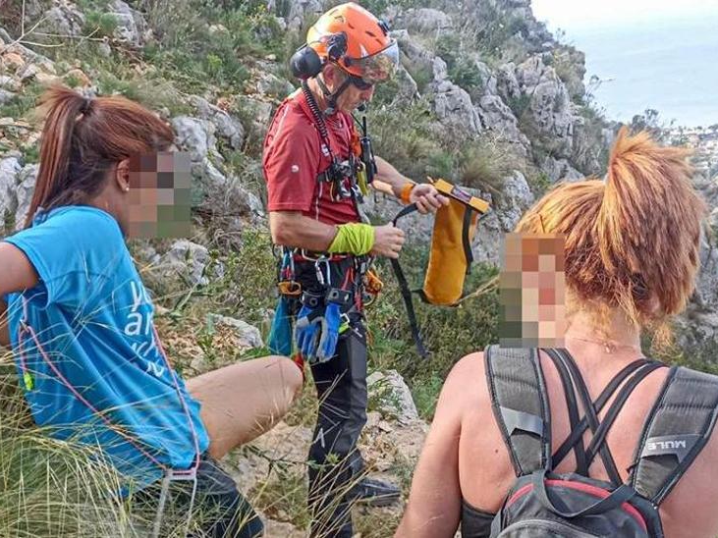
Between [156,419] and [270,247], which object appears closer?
[156,419]

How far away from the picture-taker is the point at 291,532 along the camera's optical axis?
3.22 m

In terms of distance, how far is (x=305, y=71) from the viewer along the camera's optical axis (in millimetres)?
3649

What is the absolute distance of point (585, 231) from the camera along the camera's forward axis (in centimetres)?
178

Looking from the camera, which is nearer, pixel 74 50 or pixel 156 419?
pixel 156 419

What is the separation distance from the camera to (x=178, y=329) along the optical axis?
4.31 metres

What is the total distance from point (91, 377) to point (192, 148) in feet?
21.8

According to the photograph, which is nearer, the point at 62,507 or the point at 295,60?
the point at 62,507

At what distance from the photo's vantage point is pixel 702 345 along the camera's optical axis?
1573cm

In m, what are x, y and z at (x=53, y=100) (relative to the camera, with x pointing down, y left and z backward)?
(-0.46, 0.83, -2.35)

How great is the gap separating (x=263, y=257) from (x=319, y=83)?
7.83 feet

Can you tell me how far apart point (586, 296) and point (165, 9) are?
11091mm

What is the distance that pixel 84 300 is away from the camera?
216 centimetres

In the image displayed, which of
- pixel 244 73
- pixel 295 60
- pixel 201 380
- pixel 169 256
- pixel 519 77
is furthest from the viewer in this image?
pixel 519 77

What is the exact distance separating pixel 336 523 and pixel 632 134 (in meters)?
1.77

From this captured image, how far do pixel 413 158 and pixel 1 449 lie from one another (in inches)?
420

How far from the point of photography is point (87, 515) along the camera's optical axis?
1.94 metres

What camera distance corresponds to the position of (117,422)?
2.25 metres

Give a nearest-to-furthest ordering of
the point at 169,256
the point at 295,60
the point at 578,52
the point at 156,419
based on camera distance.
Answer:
the point at 156,419 < the point at 295,60 < the point at 169,256 < the point at 578,52

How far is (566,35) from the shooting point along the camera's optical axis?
31221 mm

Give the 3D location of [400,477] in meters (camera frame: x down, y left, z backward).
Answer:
(1.01, -0.20, -4.32)

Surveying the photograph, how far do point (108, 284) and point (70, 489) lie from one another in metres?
0.53

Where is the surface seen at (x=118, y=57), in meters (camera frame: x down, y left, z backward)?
(-2.57, 2.92, -10.49)
